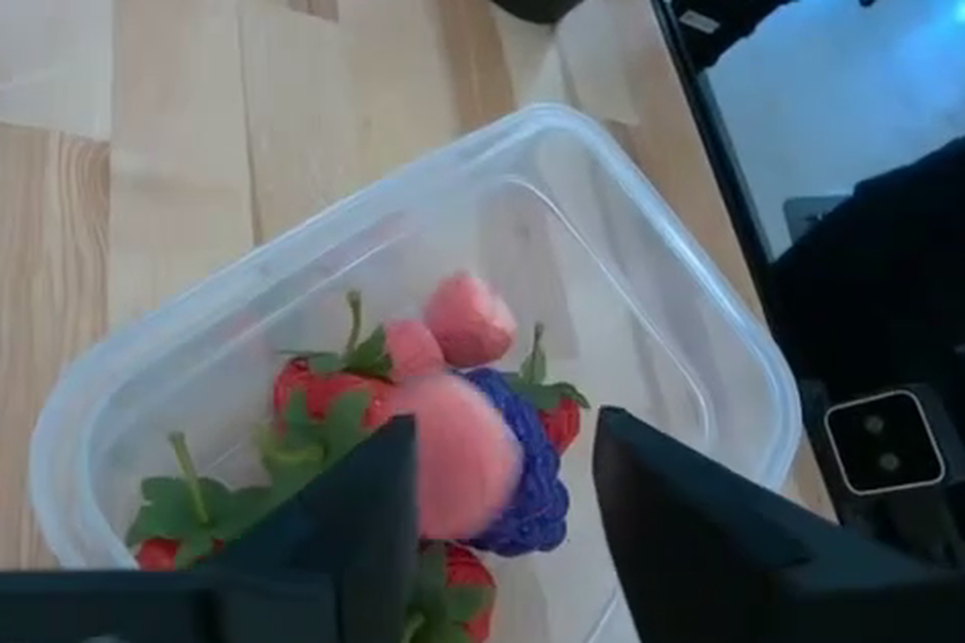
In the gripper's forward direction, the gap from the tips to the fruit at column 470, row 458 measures 5 centimetres.
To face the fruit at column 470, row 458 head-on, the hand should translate 0 centimetres left and 3 centimetres down.
